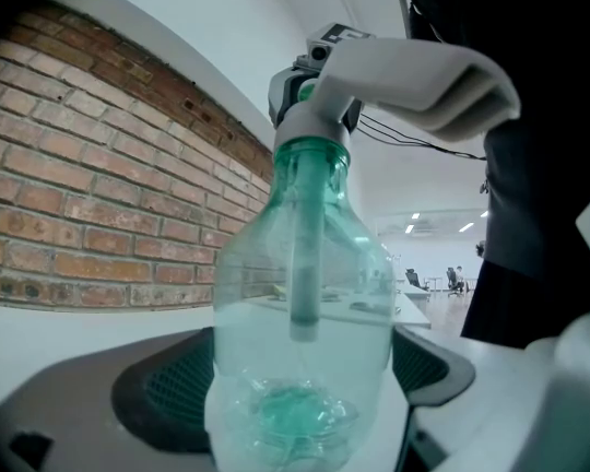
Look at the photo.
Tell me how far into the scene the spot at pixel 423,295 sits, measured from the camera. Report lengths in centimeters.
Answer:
87.8
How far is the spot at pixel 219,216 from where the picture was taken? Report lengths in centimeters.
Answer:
54.1
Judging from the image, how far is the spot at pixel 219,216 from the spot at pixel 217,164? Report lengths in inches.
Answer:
7.4
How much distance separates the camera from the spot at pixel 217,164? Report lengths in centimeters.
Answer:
54.4
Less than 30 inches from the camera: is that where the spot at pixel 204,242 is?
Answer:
yes
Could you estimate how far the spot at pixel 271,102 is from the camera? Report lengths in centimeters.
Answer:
15.1
